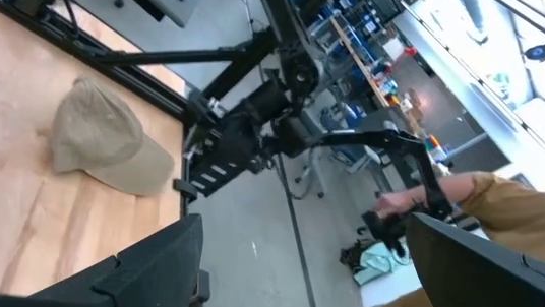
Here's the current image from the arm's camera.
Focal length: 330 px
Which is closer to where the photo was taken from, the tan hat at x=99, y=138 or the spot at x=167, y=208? the tan hat at x=99, y=138
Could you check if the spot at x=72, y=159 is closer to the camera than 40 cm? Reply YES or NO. NO
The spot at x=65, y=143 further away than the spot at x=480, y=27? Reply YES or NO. NO
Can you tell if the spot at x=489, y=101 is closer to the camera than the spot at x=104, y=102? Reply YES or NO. NO
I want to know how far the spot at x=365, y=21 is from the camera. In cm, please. 522.1 cm
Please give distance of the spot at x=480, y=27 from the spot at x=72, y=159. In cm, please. 612.2 cm
